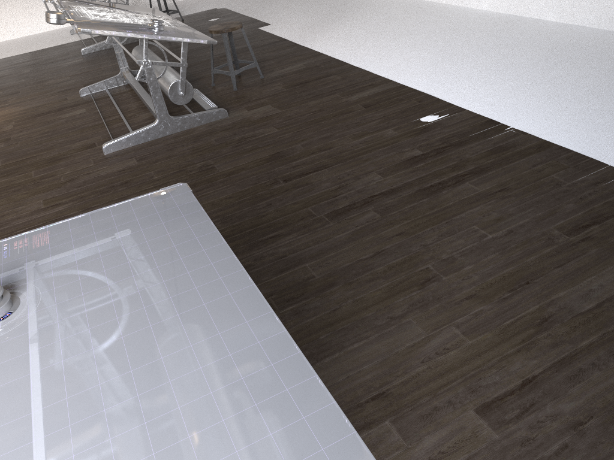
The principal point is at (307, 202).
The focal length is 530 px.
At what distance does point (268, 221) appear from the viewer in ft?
9.17

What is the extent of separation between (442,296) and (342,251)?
0.53 meters

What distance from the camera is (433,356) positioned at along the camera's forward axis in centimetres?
187

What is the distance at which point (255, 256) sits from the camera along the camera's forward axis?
2539 mm

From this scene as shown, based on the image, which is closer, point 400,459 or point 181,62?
point 400,459

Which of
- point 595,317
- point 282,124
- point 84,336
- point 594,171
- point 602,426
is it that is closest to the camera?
point 84,336

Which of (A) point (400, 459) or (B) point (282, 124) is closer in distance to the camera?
(A) point (400, 459)

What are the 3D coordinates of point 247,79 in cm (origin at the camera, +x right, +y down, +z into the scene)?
(-55, -115, 498)

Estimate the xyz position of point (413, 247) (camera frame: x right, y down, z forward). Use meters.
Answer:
(0.49, 0.21, 2.43)

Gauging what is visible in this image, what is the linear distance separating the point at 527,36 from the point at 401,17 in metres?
1.72

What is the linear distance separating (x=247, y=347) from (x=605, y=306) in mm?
1557

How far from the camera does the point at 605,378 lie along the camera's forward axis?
5.56ft

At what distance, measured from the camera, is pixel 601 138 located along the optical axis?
3.06 metres

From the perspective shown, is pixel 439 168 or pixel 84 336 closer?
pixel 84 336

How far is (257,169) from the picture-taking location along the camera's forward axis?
3.33 meters

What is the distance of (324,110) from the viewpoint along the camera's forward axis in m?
4.04

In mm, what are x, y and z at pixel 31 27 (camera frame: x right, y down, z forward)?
(-4590, -2909, 8847)

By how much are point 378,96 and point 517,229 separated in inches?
78.5

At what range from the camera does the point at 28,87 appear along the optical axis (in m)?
5.92

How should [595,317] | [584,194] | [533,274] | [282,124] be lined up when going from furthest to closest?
[282,124], [584,194], [533,274], [595,317]

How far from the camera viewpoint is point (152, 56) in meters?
4.77

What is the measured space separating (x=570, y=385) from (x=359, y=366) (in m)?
0.68

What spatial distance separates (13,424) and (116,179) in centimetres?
278
